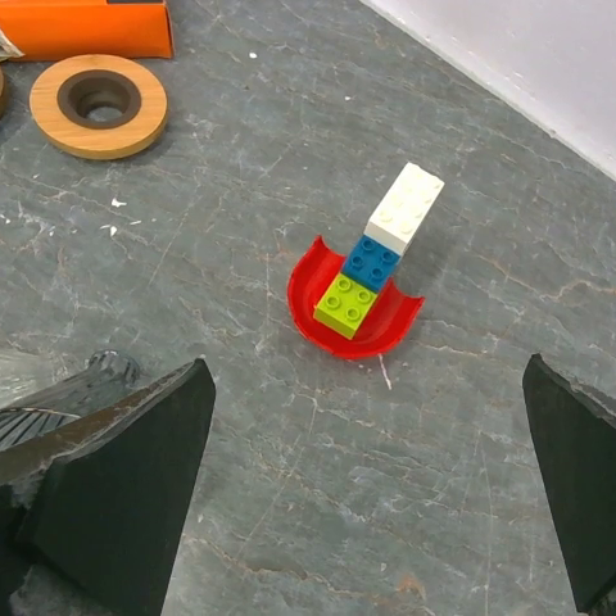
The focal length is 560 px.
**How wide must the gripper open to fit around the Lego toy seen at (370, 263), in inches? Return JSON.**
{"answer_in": 1.2}

